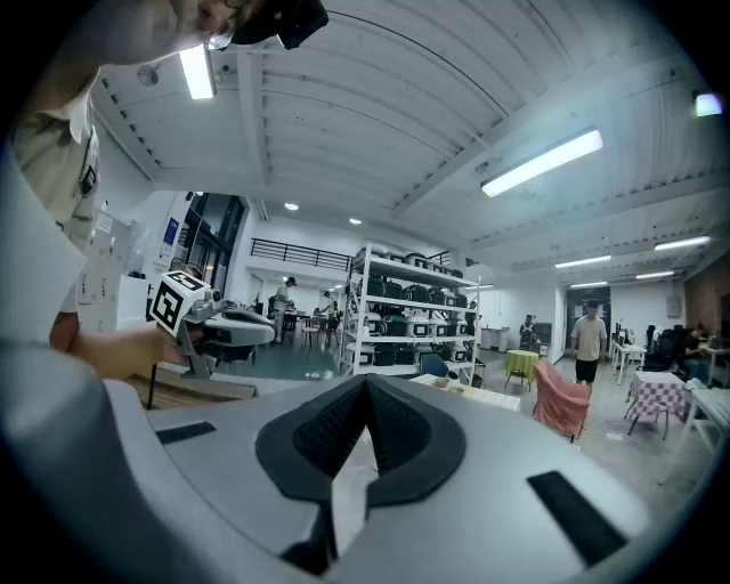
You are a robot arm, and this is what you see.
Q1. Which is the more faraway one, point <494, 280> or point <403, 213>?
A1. point <494, 280>

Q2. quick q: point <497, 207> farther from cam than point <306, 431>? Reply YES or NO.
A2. YES

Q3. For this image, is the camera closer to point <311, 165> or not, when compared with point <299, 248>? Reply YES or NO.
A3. YES

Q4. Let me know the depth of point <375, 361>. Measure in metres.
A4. 1.95 m

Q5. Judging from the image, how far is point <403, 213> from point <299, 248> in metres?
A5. 5.87 m

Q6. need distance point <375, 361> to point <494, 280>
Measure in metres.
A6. 5.58 m

